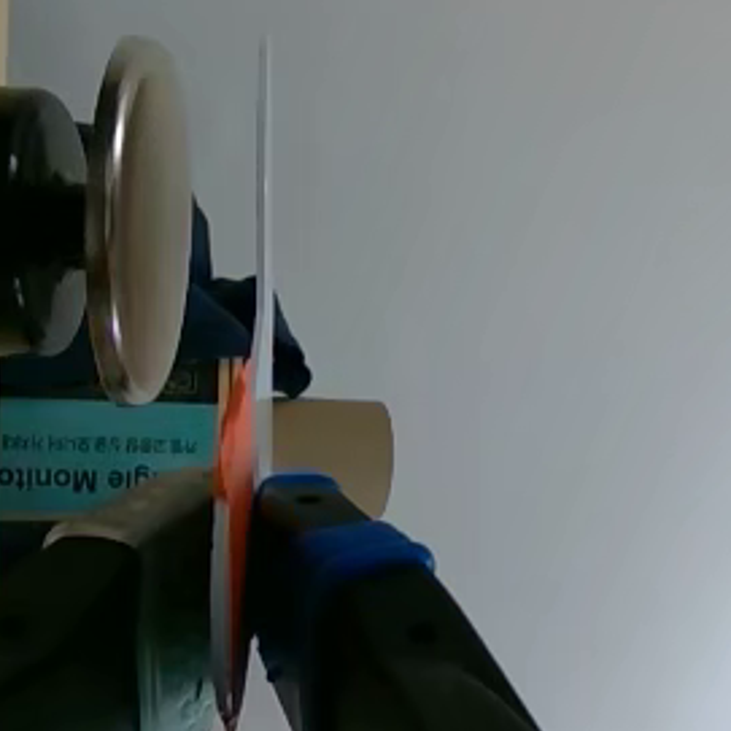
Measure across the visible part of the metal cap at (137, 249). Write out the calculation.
Actual size ≈ 4.7 cm
Edges: (137, 39), (137, 403)
Apparent size = 403 − 39 = 364 px
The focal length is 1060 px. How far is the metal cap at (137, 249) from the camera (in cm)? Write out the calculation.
Depth = focal length × actual size / apparent size = 1060 × 4.7 / 364 = 13.7 cm
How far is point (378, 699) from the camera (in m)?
0.088
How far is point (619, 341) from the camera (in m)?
1.199
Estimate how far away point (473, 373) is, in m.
1.233
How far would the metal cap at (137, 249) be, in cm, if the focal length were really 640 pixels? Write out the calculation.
Depth = focal length × actual size / apparent size = 640 × 4.7 / 364 = 8.3 cm
